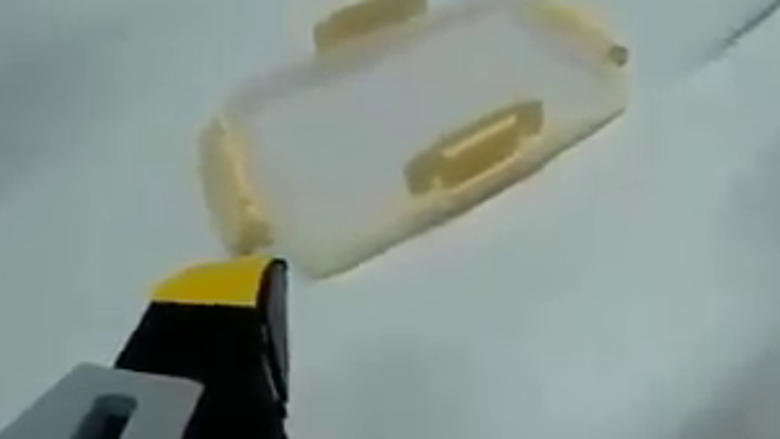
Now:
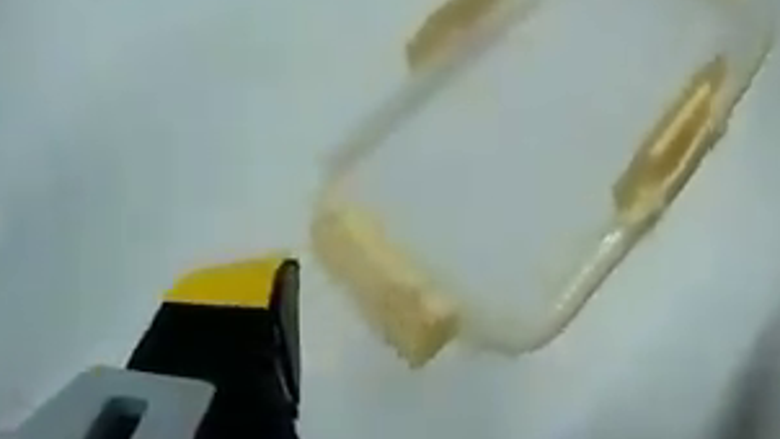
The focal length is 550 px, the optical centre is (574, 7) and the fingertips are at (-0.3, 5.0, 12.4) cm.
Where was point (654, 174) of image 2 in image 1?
[450, 173]
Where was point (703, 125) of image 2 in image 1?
[511, 154]
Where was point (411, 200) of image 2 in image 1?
[280, 142]
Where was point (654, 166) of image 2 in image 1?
[449, 166]
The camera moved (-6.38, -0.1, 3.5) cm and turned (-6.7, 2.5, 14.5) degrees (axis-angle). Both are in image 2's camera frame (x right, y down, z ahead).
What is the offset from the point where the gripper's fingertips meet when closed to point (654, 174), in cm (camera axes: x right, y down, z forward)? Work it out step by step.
Same point in image 1: (450, 173)
Lens distortion: small
Corrected for the turn = (450, 173) rotated by (6.7, -2.5, -14.5) degrees = (466, 135)
Parallax in x = 466 − 654 = -188 px
Pixels from centre = 466 − 574 = -108 px
Depth = (focal length × move right − pixels from centre × move ahead) / parallax = (550 × (-6.38) − (-108) × 3.5) / (-188) = (-3509 − (-378)) / (-188) = -3131 / (-188) = 16.7 cm
Right of the camera ≈ 2.5 cm
Down from the camera ≈ 5.2 cm
From the fingertips = (right, down, depth) − fingertips = (2.5, 5.2, 16.7) − (-0.3, 5.0, 12.4) = (2.8, 0.2, 4.3) cm
Is that point where the fingertips would close? no
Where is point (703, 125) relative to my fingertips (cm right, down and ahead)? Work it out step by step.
Same point in image 1: (511, 154)
Lens distortion: small
Corrected for the turn = (511, 154) rotated by (6.7, -2.5, -14.5) degrees = (519, 102)
Parallax in x = 519 − 703 = -184 px
Pixels from centre = 519 − 574 = -55 px
Depth = (focal length × move right − pixels from centre × move ahead) / parallax = (550 × (-6.38) − (-55) × 3.5) / (-184) = (-3509 − (-192.5)) / (-184) = -3316.5 / (-184) = 18.0 cm
Right of the camera ≈ 4.4 cm
Down from the camera ≈ 4.0 cm
From the fingertips = (right, down, depth) − fingertips = (4.4, 4.0, 18.0) − (-0.3, 5.0, 12.4) = (4.7, -1.0, 5.6) cm
Is that point where the fingertips would close? no
